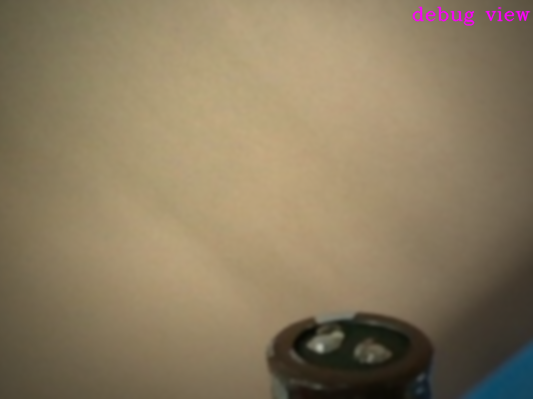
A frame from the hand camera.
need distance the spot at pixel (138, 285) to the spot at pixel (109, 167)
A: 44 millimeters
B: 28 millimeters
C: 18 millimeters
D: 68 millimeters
A
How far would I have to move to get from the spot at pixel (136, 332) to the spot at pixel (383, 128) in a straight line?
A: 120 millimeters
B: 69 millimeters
A
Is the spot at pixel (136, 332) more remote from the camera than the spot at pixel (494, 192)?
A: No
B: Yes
B
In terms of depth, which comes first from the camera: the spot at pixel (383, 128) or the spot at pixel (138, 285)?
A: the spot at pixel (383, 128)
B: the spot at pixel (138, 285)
A
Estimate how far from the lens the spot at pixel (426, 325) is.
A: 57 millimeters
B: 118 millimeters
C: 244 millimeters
C
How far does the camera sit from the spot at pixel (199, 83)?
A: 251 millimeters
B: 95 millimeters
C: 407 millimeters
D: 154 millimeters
A
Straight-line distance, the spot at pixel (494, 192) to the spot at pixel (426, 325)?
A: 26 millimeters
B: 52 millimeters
B
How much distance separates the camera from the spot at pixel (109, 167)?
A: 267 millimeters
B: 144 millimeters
A
